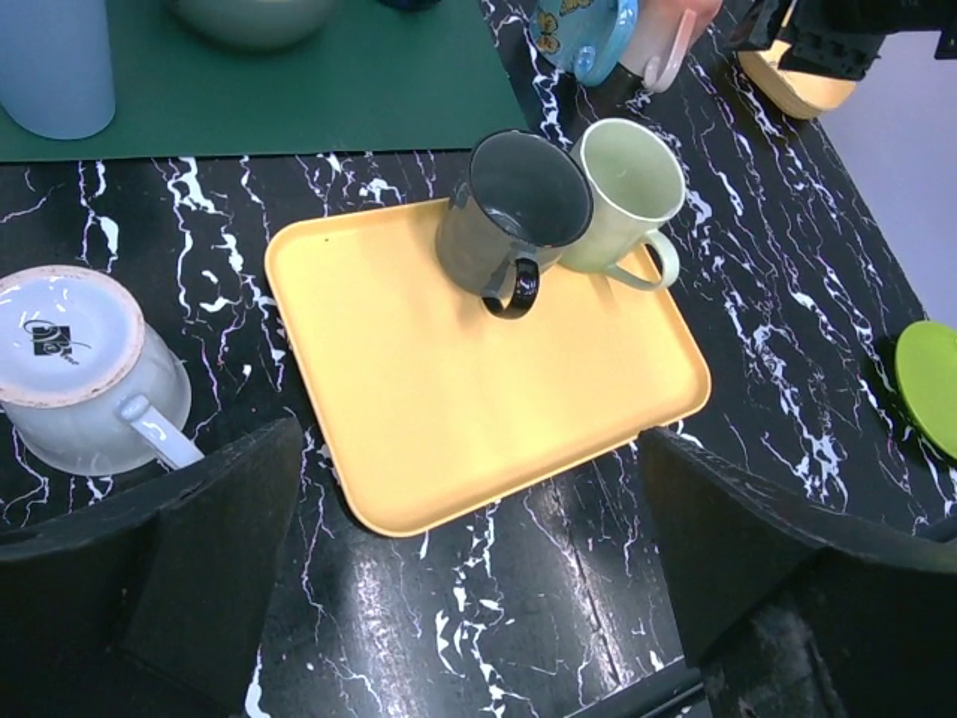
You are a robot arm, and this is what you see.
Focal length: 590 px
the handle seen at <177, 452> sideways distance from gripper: left: 6 inches
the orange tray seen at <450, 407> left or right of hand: left
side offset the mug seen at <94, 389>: left: 6 inches
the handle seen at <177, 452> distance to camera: 11 inches
